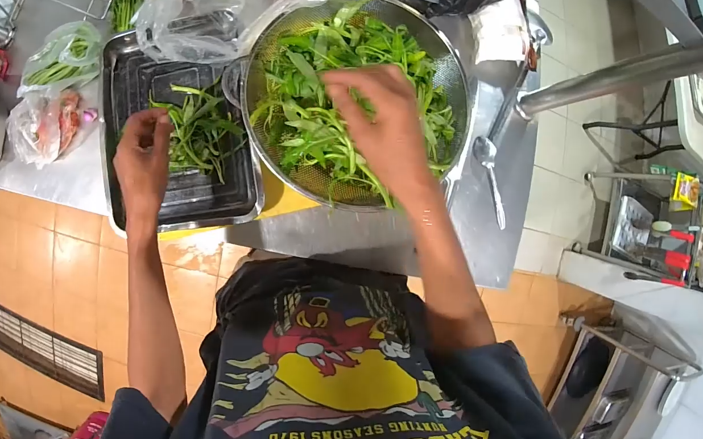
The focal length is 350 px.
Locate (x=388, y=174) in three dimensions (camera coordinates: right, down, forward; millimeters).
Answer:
(35, -41, 318)

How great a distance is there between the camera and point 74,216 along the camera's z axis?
51.77 inches

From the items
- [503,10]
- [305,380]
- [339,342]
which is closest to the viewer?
[305,380]

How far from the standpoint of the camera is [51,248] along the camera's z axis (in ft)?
4.056

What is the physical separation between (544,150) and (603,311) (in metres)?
1.039

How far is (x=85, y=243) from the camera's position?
132.5 cm

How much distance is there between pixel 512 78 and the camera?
1.904 feet

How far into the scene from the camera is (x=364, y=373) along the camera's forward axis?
1.015 ft

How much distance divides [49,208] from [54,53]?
4.425 ft

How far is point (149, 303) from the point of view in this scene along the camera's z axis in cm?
34.1

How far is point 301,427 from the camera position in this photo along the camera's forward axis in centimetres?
23.0

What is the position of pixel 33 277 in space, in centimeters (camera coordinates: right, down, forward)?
(-164.3, 32.3, 124.6)

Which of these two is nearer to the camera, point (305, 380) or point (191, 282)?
point (305, 380)

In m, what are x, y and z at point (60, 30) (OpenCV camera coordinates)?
(-0.510, -0.349, 0.393)

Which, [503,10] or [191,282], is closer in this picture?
[503,10]

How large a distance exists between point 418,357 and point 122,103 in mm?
566

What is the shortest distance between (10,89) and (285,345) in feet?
2.463

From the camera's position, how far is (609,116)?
5.350 ft

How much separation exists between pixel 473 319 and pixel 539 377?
1824 mm

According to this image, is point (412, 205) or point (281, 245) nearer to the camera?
point (412, 205)

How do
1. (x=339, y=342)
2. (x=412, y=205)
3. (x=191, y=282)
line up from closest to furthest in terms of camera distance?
(x=412, y=205) → (x=339, y=342) → (x=191, y=282)

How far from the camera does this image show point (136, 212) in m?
0.333

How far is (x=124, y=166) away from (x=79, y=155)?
0.271m
